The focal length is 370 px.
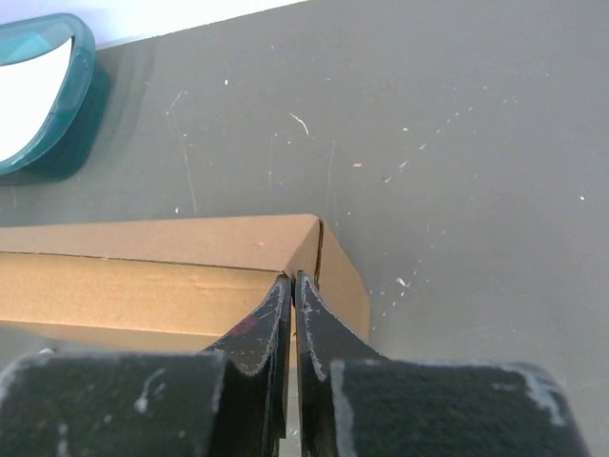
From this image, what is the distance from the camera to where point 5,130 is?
55.0cm

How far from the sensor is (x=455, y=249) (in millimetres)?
337

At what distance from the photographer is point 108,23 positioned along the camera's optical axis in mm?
584

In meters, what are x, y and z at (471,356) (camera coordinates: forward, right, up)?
(0.305, 0.138, -0.103)

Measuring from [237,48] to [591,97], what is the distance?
1.378 ft

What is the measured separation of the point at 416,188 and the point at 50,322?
1.036 feet

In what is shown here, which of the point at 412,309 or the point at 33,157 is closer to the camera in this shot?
the point at 412,309

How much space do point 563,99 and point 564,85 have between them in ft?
0.055

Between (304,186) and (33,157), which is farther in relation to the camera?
(33,157)

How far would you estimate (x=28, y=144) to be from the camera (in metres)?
0.438

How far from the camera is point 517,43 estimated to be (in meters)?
0.391

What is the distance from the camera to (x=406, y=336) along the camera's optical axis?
324 millimetres

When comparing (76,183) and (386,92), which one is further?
(76,183)

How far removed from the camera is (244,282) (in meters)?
0.177

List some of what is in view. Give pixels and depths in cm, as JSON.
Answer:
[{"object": "paper box", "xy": [172, 271], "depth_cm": 19.6}]

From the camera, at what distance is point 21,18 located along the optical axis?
0.595 metres

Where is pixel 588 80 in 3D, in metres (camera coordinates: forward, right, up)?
(0.355, 0.273, 0.146)

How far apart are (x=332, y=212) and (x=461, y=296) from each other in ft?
0.477
